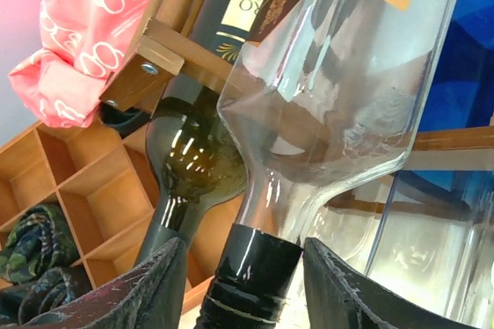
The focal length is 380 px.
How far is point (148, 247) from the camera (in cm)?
22.2
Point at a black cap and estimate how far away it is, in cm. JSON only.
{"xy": [243, 302], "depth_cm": 13.3}
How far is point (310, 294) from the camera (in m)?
0.13
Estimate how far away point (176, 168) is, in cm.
22.3
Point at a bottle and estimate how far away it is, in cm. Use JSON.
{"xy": [196, 164], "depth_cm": 22.0}
